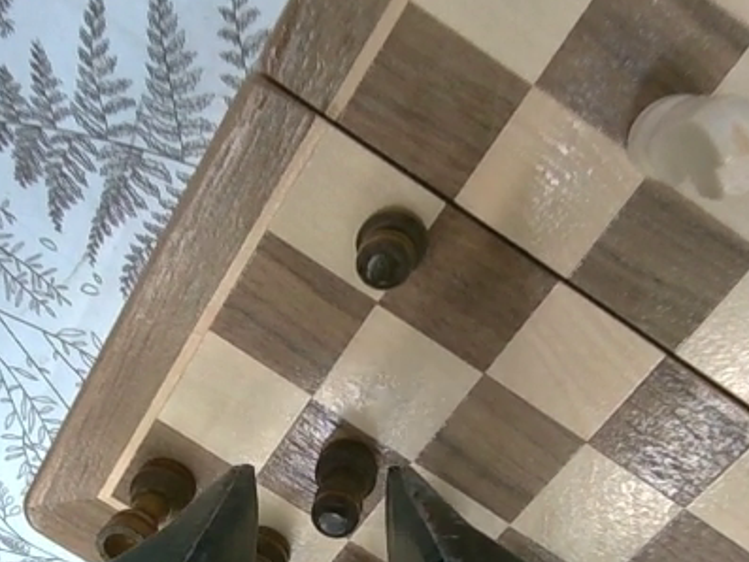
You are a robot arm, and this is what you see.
Q: Tell me the distance between the camera and the dark brown pawn @ x=163, y=485. In millimeters, please. No need to be exact.
A: about 194 millimetres
Q: Is the dark brown pawn @ x=163, y=485 leftward or rightward of the gripper?
A: left
